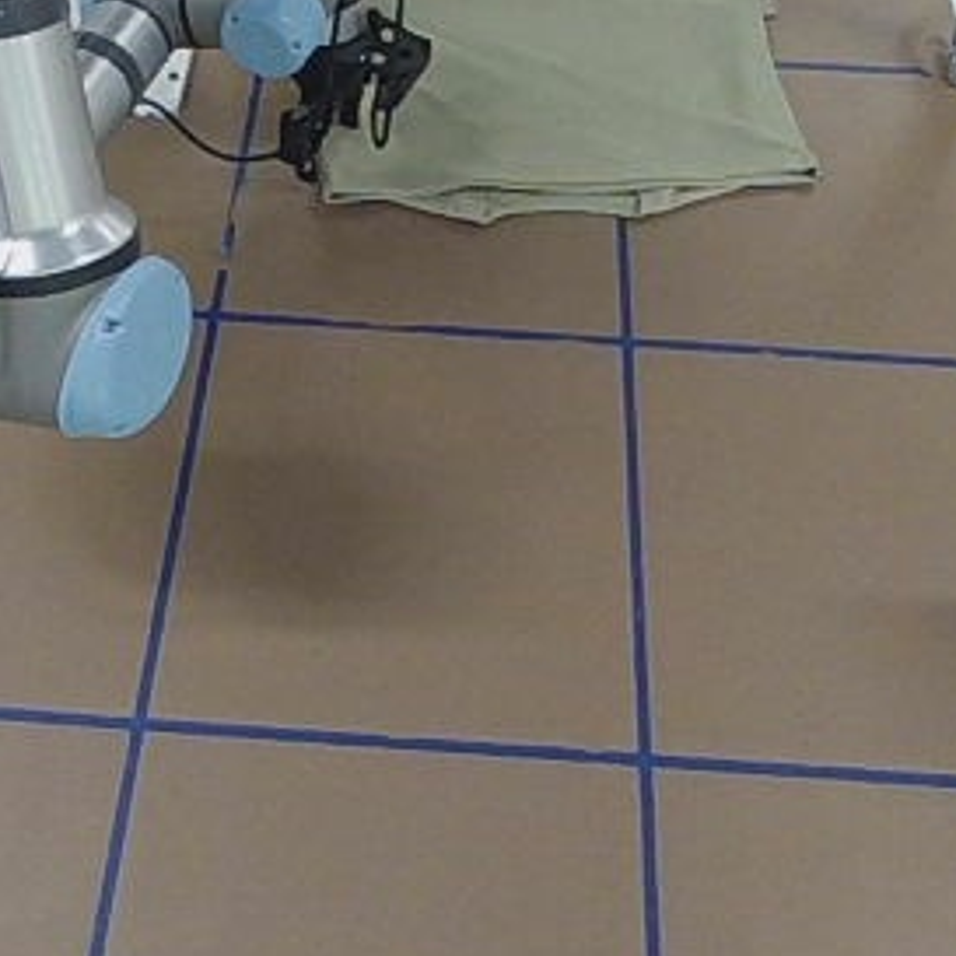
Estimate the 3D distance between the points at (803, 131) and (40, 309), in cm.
93.5
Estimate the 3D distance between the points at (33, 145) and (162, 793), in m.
0.520
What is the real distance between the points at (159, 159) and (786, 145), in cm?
66.3
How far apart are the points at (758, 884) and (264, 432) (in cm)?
54.9
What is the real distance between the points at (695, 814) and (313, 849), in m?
0.290
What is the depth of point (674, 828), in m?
0.978
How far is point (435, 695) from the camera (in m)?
1.034
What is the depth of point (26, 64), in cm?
71.8
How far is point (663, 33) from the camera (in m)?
1.471
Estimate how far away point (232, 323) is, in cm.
124.9
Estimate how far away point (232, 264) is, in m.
1.292
